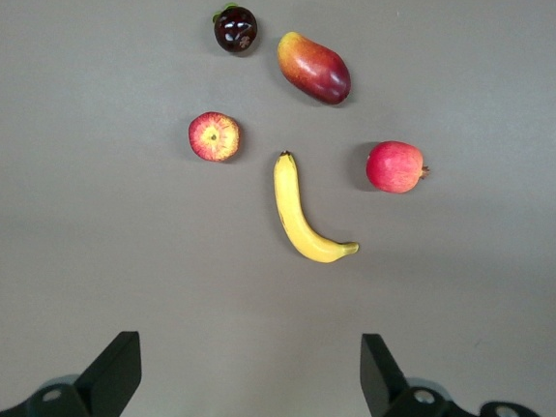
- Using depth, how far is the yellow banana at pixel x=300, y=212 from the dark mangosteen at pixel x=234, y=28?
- 27.6 cm
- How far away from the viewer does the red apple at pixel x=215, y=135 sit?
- 52.5 cm
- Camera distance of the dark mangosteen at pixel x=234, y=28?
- 51.5 cm
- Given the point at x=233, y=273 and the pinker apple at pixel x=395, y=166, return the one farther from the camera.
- The point at x=233, y=273
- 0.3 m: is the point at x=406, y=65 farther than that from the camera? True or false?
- True
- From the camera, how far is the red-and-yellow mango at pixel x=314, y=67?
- 51.2 cm
